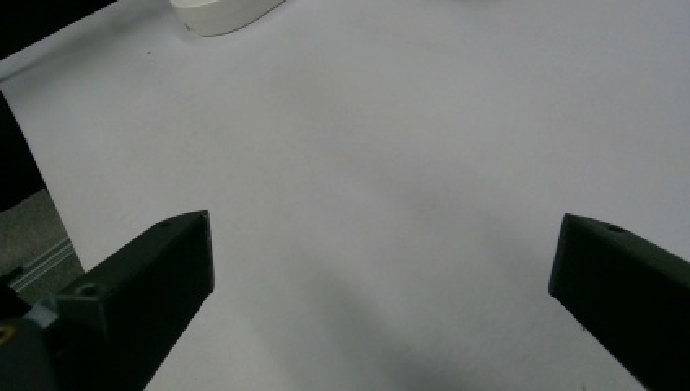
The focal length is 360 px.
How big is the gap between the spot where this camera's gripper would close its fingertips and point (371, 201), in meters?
0.071

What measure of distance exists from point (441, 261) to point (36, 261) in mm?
1370

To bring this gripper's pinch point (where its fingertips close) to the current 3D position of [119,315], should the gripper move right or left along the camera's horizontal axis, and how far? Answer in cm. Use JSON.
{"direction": "left", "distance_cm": 4.8}

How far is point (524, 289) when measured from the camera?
5.50 inches

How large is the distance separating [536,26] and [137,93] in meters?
0.319

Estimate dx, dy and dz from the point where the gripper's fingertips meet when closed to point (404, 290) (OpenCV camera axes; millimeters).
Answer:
(17, 34, 39)

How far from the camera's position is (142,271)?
0.219 feet

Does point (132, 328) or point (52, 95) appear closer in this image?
point (132, 328)

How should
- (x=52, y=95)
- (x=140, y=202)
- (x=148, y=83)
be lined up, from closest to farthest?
1. (x=140, y=202)
2. (x=148, y=83)
3. (x=52, y=95)

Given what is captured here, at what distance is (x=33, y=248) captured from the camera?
1.100m

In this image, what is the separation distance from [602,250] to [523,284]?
7.6 centimetres

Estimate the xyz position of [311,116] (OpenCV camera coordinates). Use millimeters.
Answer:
(-22, -52, 234)

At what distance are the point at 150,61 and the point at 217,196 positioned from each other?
21.4 cm

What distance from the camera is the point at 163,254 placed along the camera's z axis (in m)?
0.074

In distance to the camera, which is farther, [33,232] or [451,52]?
[33,232]

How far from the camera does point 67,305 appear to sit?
0.184ft

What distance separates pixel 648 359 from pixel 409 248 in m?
0.102

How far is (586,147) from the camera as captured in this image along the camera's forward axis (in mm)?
169

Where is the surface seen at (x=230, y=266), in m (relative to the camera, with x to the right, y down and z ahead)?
(-0.059, 0.037, 0.182)

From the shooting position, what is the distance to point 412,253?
0.161m

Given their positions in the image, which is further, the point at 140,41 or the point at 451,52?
the point at 140,41

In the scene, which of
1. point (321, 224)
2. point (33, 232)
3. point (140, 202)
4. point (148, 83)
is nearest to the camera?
point (321, 224)

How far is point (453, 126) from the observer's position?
0.198m

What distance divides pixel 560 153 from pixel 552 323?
3.28 inches

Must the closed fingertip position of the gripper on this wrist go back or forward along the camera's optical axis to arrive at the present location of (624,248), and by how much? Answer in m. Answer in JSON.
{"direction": "back", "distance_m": 0.044}

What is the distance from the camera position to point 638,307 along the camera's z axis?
0.213ft

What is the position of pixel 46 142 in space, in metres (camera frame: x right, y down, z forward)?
(-0.255, -0.045, 0.300)
